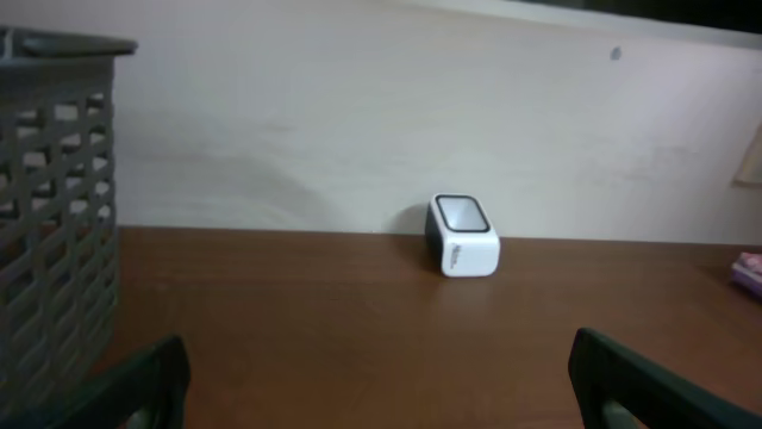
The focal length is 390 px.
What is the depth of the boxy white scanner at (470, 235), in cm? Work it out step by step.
Real span ≈ 11.1 cm
Opposite edges: (426, 235), (498, 235)
Apparent span = 498 - 426 = 72 px
Distance from the camera = focal length * real span / apparent span = 390 * 11.1 / 72 = 60.1 cm
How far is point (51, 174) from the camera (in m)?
0.25
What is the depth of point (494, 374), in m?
0.40
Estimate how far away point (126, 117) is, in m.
0.54
